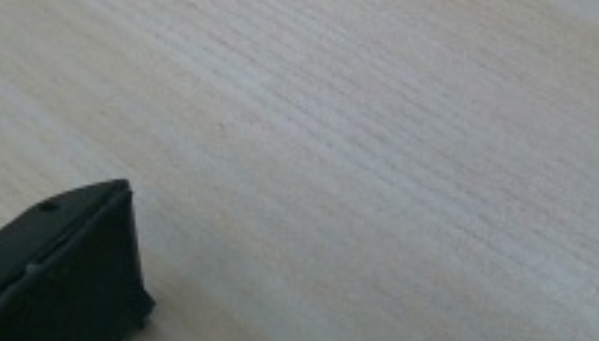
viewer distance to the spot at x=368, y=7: 5.1in
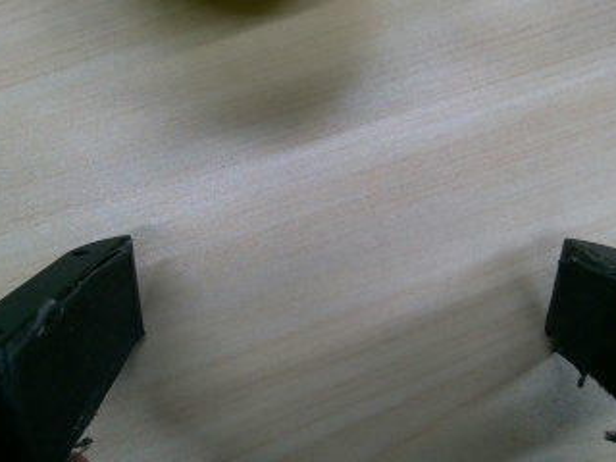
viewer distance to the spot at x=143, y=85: 4.4in
